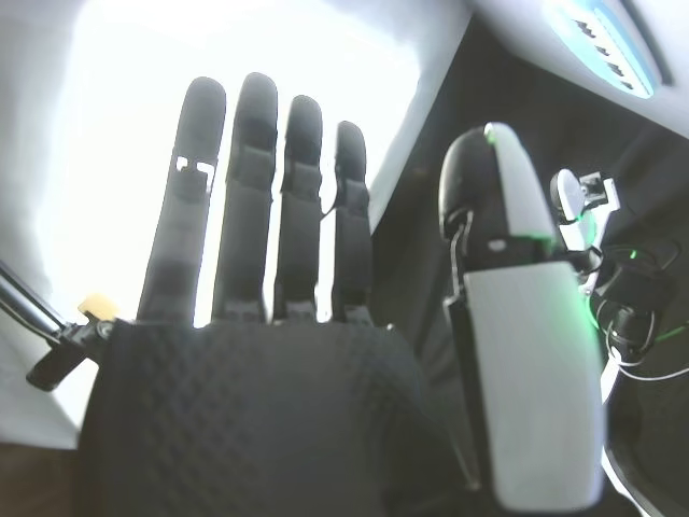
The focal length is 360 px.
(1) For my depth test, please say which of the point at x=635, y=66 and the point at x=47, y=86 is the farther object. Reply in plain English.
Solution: Depth comparison of the point at x=635, y=66 and the point at x=47, y=86: the farther is the point at x=635, y=66.
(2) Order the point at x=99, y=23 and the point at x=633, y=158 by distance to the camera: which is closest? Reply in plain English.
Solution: Comparing the point at x=99, y=23 with the point at x=633, y=158, the nearer to the camera is the point at x=99, y=23.
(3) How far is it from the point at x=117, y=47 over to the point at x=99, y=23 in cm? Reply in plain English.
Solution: The segment joining the point at x=117, y=47 and the point at x=99, y=23 has a length of 2 cm.
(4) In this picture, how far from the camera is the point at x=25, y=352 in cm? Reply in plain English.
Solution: In this image, the depth of the point at x=25, y=352 is roughly 40 cm.
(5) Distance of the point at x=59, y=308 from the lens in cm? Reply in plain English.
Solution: From the look of it, the point at x=59, y=308 is 39 cm from the camera.
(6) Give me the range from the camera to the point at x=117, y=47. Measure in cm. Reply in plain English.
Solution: The point at x=117, y=47 lies at roughly 30 cm from the camera.
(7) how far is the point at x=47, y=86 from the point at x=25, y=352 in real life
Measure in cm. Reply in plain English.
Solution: The point at x=25, y=352 and the point at x=47, y=86 are 30 cm apart.
